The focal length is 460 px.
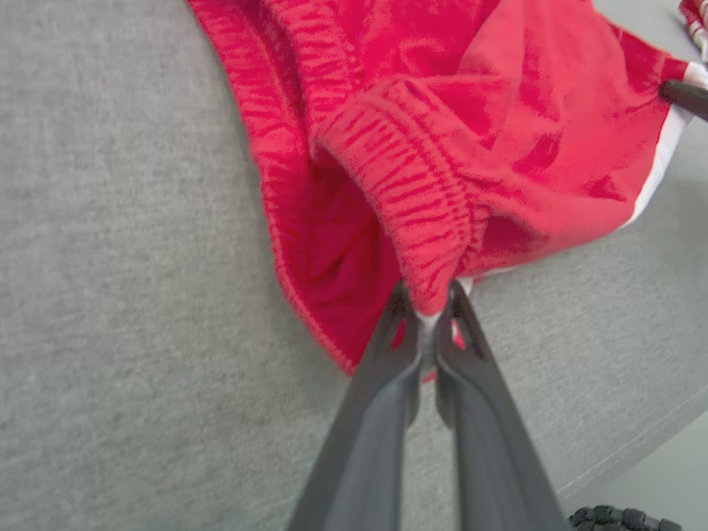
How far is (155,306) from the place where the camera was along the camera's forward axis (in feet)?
0.432

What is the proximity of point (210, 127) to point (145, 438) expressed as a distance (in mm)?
96

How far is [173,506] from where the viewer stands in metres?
0.121

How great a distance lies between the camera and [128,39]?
15.6 cm

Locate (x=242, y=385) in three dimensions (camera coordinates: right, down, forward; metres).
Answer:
(-0.031, 0.035, 0.134)

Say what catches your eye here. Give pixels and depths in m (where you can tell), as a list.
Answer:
- elastic waistband (423, 218)
- garment (488, 89): 0.158 m

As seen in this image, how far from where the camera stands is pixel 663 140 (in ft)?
0.786

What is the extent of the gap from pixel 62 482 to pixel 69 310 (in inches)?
1.62

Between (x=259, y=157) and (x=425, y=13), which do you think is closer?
(x=259, y=157)

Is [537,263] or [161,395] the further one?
[537,263]

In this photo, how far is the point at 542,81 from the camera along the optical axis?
19.3cm

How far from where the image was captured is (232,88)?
162 mm

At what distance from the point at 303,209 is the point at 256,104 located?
0.134ft

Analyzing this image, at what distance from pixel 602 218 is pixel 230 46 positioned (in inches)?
6.16

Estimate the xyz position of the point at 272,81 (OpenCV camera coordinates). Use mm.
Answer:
(-28, -65, 164)

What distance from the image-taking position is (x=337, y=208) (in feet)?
0.508

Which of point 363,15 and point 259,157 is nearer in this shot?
point 259,157

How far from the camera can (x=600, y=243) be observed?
21.9cm
